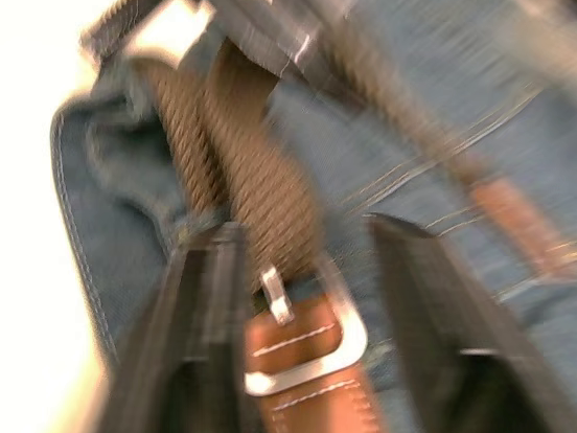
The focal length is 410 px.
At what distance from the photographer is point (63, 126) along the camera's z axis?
0.594 feet

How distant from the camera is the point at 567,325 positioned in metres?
0.180

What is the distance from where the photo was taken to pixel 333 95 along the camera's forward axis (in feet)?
0.428

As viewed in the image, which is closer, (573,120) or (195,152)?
(195,152)

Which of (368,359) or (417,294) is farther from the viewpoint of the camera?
(368,359)

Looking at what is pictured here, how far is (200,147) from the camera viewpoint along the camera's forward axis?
146 mm

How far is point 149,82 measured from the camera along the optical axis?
0.152m

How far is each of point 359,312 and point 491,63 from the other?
0.673 ft

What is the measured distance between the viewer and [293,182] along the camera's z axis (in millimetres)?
137

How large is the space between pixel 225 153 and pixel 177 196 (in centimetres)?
3.6

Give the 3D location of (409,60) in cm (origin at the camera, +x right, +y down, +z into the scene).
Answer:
(7.8, -10.1, 26.4)

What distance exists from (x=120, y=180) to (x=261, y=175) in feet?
0.238

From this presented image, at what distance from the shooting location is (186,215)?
155 millimetres

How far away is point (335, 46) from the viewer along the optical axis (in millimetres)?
127

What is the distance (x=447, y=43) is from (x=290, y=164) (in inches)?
7.74

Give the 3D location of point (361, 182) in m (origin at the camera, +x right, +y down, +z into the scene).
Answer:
(0.036, -0.017, 0.203)

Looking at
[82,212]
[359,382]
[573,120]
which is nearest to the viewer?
[359,382]
